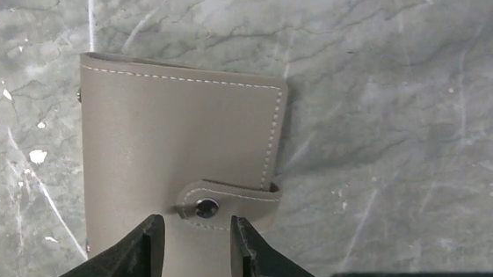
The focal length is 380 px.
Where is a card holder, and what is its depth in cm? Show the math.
Pixel: (182, 123)
Endpoints: (84, 170), (272, 181)
Size in the image = sqrt((272 - 84)**2 + (181 - 170)**2) = 188 px
Physical size ~ 8.1 cm
Distance from the camera = focal length * physical size / size in the image = 380 * 8.1 / 188 = 16.4 cm
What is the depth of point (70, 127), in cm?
16.3
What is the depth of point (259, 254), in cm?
10.5
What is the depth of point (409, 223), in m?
0.178
